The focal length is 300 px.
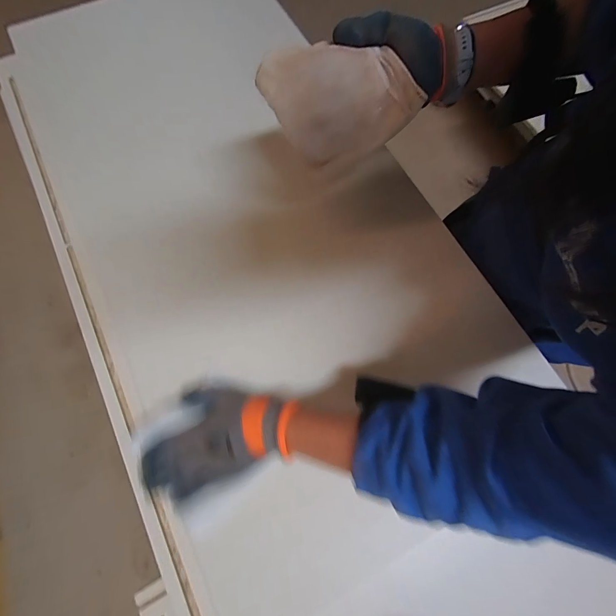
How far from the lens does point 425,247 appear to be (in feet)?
1.513

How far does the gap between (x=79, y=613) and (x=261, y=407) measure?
1665 millimetres

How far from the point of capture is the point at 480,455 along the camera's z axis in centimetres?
22.1

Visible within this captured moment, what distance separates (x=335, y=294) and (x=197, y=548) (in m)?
0.374

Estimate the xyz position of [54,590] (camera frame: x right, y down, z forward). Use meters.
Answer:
(-1.022, 1.138, 1.213)

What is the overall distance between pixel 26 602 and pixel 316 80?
1926mm

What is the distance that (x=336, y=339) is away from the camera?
45.8 centimetres

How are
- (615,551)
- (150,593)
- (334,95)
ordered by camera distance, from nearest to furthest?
(615,551) → (334,95) → (150,593)

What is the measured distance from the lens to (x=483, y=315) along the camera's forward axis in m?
0.436

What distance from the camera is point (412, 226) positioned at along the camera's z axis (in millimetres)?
478

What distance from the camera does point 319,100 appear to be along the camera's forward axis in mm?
332

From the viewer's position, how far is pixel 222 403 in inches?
14.95

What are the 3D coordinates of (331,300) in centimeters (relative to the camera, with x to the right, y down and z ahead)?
(3.7, -1.2, 47.7)

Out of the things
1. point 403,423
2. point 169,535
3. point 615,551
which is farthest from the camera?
point 169,535

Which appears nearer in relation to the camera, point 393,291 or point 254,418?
point 254,418

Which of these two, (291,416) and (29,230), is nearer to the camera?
(291,416)

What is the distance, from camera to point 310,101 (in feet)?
1.086

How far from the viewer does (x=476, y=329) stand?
431 mm

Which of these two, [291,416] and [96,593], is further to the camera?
[96,593]

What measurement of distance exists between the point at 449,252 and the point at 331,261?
7.06 inches

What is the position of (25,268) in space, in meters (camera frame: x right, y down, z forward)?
(-1.542, -0.215, 1.644)

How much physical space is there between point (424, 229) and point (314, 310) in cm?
21.5

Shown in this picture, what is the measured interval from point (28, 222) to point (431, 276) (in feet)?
7.046
